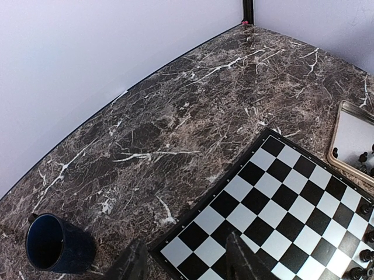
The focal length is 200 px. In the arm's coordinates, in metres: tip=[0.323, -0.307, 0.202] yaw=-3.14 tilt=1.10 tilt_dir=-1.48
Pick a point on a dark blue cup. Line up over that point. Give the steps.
Dark blue cup: pixel (55, 245)
Where the gripper would land: (210, 263)
Error right in the picture ~ -0.263 m
Error up in the picture ~ 0.009 m
Picture right, in the arm's axes = (cos(yaw), sin(yaw)) = (cos(-3.14), sin(-3.14)) = (-1.000, -0.002)
Picture up, in the arm's axes = (-sin(yaw), cos(yaw)) = (0.002, -1.000)
Move = error right * picture right + error up * picture up = -0.263 * (-1.000, -0.002) + 0.009 * (0.002, -1.000) = (0.263, -0.008) m
New position = tip + move = (0.323, -0.307) + (0.263, -0.008) = (0.586, -0.315) m
Length of the move = sqrt(0.263**2 + (-0.008)**2) = 0.263 m
Lined up to begin with (within 0.02 m)? 0.263 >= 0.02, so no
